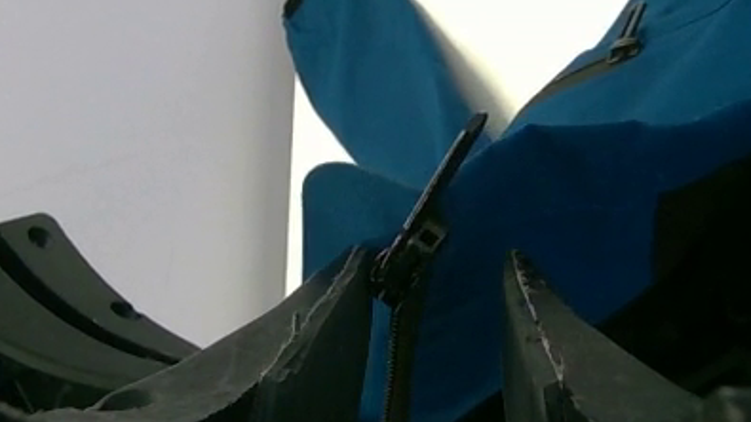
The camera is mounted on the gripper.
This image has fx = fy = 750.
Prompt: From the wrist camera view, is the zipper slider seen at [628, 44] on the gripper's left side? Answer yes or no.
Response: no

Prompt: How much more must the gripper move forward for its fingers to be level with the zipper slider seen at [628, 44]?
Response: The zipper slider seen at [628, 44] is 0.133 m ahead.

